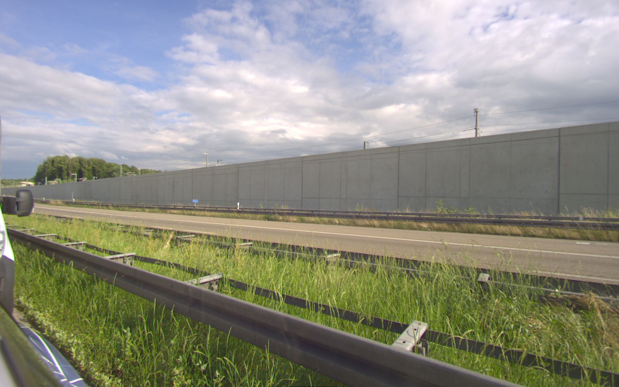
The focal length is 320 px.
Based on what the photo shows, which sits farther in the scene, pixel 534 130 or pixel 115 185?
pixel 115 185

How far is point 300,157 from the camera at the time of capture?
32.4m

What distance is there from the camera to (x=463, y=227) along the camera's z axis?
16676mm

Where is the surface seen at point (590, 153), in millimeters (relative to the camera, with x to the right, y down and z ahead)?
(16143, -2151, 18184)

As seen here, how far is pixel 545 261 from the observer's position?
26.8ft

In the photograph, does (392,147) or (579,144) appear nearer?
(579,144)

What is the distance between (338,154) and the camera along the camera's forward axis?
29036 millimetres

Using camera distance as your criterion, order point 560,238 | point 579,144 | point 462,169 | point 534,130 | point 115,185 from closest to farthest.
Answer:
1. point 560,238
2. point 579,144
3. point 534,130
4. point 462,169
5. point 115,185

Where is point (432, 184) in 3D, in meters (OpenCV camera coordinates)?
(9.40, -0.56, 23.74)

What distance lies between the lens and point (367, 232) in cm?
1655

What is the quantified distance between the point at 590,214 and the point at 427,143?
35.5ft

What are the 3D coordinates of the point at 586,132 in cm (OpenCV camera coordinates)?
(1604, -335, 1831)

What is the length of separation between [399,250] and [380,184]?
16714 millimetres

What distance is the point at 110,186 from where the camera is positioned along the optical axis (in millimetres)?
63282

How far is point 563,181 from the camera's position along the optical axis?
62.1 ft

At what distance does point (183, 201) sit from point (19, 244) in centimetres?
4075

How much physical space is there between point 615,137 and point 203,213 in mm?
30883

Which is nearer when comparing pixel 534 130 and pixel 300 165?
pixel 534 130

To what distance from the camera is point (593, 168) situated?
18.1 meters

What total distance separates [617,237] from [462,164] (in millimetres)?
10346

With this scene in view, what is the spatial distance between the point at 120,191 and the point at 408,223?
58.3 metres

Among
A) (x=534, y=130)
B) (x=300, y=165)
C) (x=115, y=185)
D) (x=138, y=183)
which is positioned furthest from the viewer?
(x=115, y=185)

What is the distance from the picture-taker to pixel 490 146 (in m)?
21.4
